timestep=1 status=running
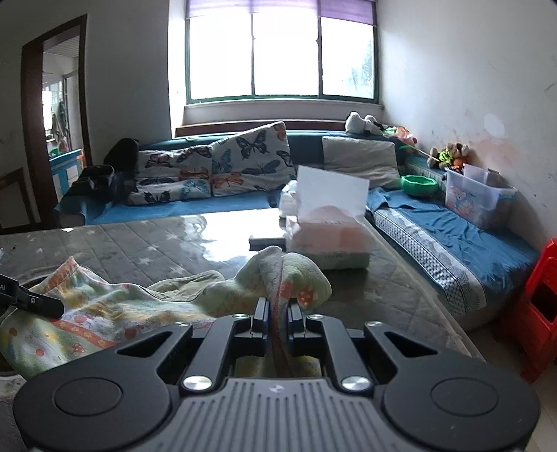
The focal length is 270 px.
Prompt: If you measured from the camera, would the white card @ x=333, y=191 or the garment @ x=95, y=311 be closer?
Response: garment

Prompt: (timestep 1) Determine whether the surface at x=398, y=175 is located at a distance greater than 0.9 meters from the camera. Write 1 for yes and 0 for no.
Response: 1

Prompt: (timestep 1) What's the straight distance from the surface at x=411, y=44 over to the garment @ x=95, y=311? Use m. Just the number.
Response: 2.76

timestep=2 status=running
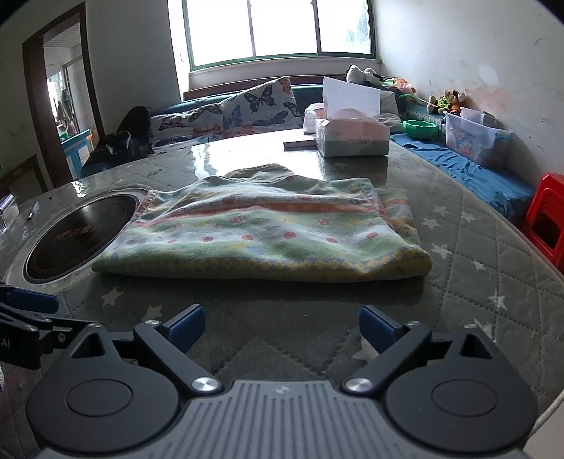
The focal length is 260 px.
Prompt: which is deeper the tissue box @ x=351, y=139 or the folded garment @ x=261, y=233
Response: tissue box

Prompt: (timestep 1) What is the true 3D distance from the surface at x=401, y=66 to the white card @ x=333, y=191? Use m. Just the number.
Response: 2.53

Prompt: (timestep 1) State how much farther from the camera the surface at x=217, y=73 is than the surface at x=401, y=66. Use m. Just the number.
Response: 0.36

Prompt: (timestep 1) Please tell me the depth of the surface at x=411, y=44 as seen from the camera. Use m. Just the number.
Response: 1.82

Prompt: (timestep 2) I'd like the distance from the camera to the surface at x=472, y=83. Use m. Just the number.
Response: 1.21

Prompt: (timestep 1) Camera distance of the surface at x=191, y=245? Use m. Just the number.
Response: 0.47

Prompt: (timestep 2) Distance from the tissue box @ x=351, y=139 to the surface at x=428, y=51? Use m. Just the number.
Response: 2.15

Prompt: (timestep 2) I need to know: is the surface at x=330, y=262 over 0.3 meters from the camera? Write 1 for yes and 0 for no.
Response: 0

